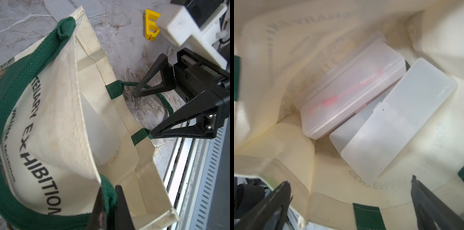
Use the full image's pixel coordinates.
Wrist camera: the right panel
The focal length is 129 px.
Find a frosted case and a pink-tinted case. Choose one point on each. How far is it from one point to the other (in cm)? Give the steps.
Frosted case: at (394, 119), depth ≈ 20.3 cm
Pink-tinted case: at (352, 87), depth ≈ 21.7 cm
Offset across the image ≈ 8.2 cm
Depth offset = 21.7 - 20.3 = 1.4 cm
Total distance = √(offset across the image² + depth offset²) = √(8.2² + 1.4²) = 8.3 cm
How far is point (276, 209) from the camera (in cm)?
7.8
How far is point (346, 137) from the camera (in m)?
0.236
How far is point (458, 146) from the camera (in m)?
0.179
